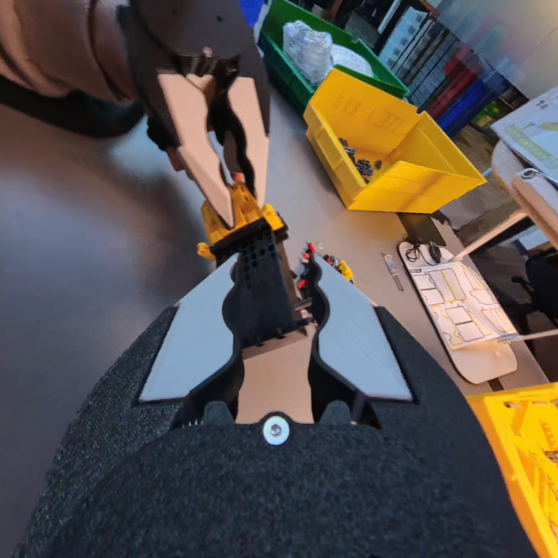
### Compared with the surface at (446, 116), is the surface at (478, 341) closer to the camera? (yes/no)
yes

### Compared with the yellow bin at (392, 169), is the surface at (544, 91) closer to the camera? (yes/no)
no

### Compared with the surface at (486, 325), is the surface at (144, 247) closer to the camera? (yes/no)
yes

